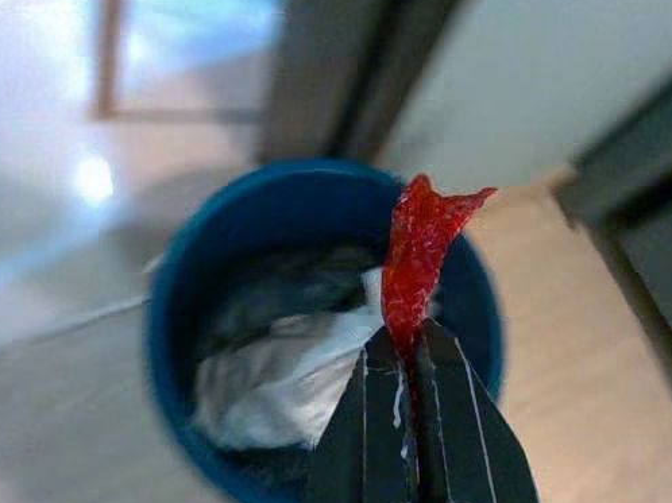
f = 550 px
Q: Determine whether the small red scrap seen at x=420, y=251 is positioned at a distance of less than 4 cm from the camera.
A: nope
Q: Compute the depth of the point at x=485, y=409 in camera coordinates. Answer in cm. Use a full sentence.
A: Relative to the camera, the point at x=485, y=409 sits at a depth of 7.9 cm.
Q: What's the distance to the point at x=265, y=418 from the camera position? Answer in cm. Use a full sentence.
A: The point at x=265, y=418 has a depth from the camera of 49.6 cm.
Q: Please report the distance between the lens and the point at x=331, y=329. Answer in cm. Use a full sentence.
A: In this image, the depth of the point at x=331, y=329 is roughly 50.5 cm.
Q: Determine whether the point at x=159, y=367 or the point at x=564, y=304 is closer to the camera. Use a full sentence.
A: In the depth comparison of the point at x=159, y=367 and the point at x=564, y=304, the closer one is the point at x=159, y=367.
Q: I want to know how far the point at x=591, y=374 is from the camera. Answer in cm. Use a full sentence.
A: The distance from the camera to the point at x=591, y=374 is 79.1 cm.
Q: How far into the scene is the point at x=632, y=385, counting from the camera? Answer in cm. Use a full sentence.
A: The range from the camera to the point at x=632, y=385 is 79.9 cm.
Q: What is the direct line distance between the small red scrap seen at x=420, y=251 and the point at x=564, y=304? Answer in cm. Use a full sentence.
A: The Euclidean distance from the small red scrap seen at x=420, y=251 to the point at x=564, y=304 measures 81.1 cm.
